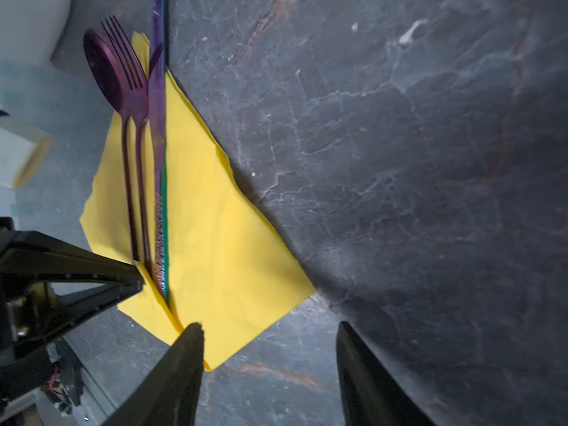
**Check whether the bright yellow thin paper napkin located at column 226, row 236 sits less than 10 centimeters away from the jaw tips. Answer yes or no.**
Yes

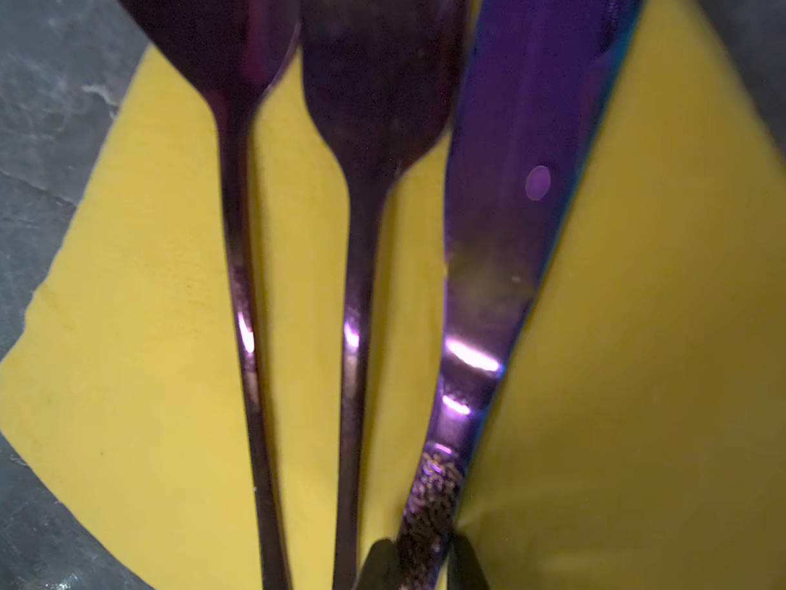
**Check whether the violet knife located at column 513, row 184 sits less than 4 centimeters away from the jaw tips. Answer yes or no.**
No

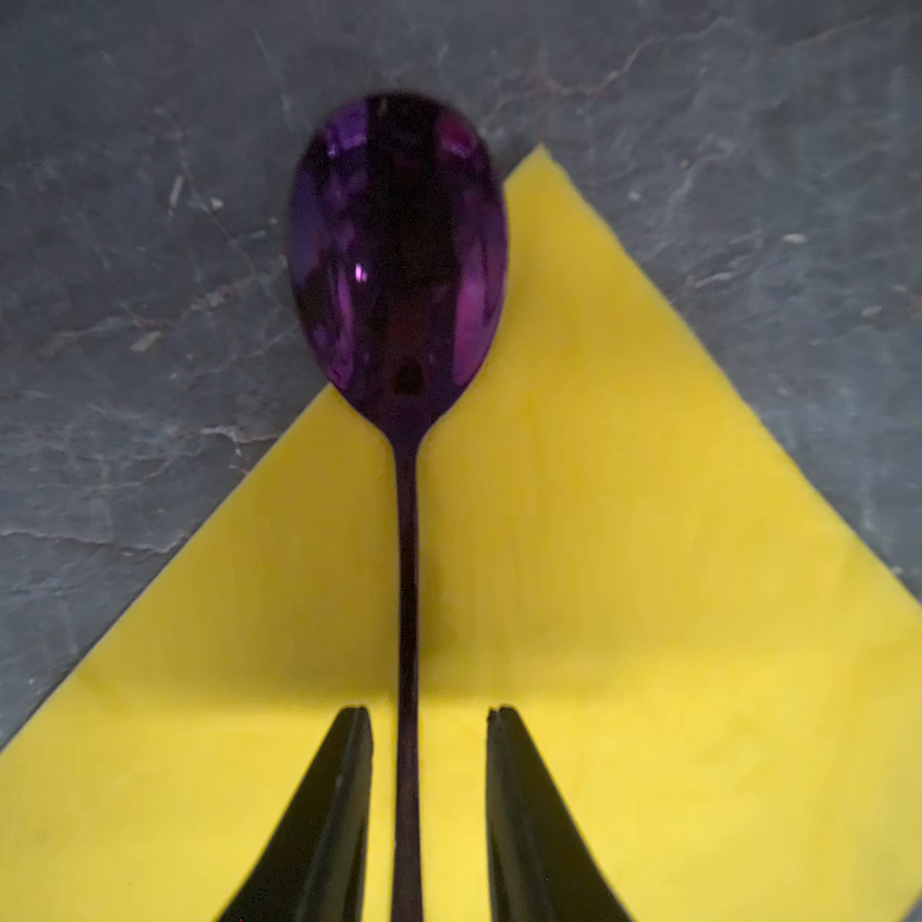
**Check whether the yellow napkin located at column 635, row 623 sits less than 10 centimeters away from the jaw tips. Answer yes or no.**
Yes

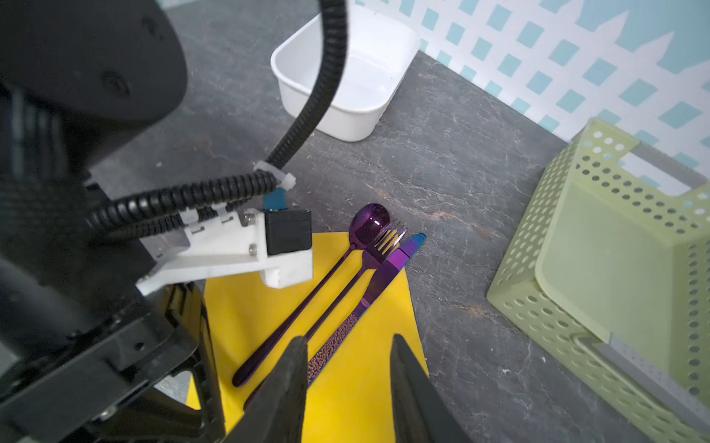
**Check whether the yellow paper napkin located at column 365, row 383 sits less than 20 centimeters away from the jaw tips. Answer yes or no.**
Yes

